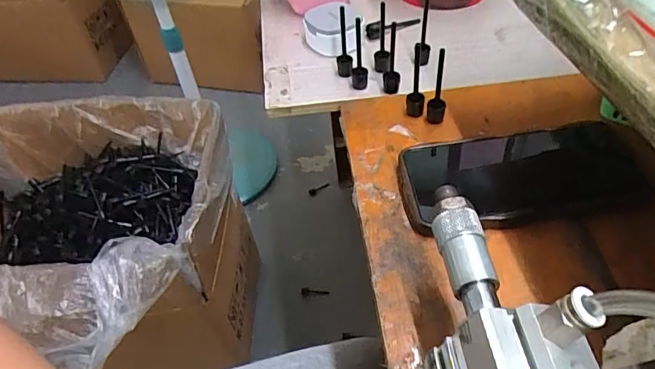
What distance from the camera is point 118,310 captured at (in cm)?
61.5

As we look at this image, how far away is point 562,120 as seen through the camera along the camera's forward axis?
37.2cm

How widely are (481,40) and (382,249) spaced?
278 mm

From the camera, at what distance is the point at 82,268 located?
0.641m

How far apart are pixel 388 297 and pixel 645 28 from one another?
0.192 metres

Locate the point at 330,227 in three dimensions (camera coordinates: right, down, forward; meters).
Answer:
(0.011, 0.112, 1.254)

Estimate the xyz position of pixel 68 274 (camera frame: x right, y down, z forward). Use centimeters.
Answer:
(-32.9, 11.6, 64.1)

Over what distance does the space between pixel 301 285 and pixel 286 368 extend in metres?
0.696

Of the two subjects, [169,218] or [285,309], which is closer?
[169,218]

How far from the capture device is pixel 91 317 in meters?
0.616

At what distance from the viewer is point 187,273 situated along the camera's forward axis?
701 mm

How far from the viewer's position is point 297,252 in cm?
123.5

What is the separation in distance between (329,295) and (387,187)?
805 mm

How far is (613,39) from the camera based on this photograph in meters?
0.220

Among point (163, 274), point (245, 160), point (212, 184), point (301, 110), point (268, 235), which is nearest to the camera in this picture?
point (301, 110)

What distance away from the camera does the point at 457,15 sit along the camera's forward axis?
52.1 centimetres

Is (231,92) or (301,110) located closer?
(301,110)

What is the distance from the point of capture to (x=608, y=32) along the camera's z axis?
22.3 cm

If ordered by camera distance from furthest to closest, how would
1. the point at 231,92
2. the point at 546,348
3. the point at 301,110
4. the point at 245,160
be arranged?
the point at 231,92 → the point at 245,160 → the point at 301,110 → the point at 546,348

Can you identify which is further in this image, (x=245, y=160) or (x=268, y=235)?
(x=245, y=160)

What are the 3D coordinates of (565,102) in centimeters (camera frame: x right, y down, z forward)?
(19.9, -6.8, 39.0)

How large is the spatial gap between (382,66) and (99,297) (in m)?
0.453

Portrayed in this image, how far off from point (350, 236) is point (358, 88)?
81.9 cm
